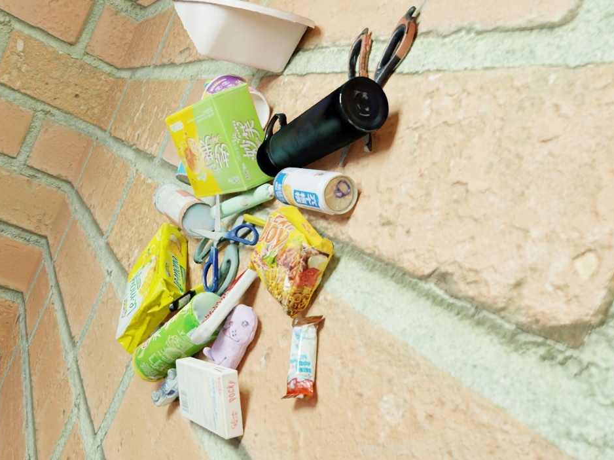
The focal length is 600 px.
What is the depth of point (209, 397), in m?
0.826
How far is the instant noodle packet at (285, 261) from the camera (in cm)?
77.7
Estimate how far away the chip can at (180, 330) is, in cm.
96.9
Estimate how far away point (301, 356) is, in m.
0.689
